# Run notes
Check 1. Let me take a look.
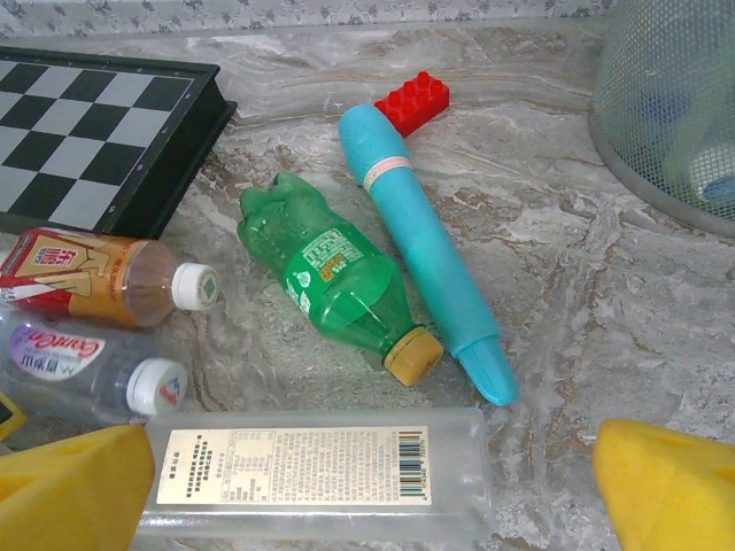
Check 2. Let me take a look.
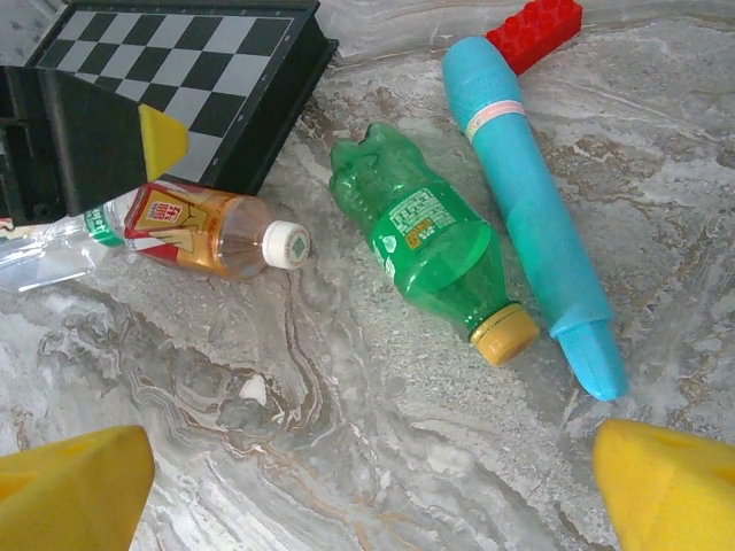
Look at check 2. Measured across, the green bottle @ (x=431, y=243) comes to 5.5 cm.
